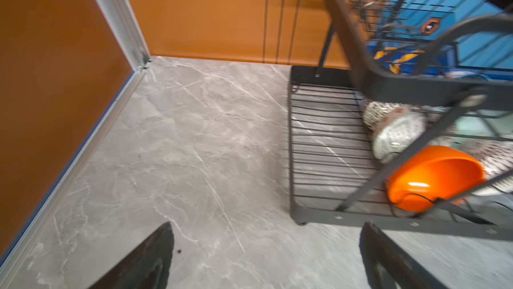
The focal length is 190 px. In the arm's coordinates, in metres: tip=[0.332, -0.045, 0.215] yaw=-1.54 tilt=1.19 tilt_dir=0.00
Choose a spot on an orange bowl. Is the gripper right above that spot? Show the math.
Orange bowl: at (434, 181)
Where the gripper would land: (253, 278)
Gap right in the image ~ 0.273 m
Gap up in the image ~ 0.109 m
Image right, in the arm's axes = (cos(yaw), sin(yaw)) = (cos(-1.54), sin(-1.54)) = (0.031, -1.000)
Image up, in the arm's axes = (-sin(yaw), cos(yaw)) = (1.000, 0.031)
Move = gap right * image right + gap up * image up = 0.273 * (0.031, -1.000) + 0.109 * (1.000, 0.031) = (0.117, -0.270) m
New position = tip + move = (0.332, -0.045) + (0.117, -0.270) = (0.449, -0.315) m
Distance to move = sqrt(0.117**2 + (-0.270)**2) = 0.294 m
Lined up (within 0.02 m)? 0.294 >= 0.02, so no
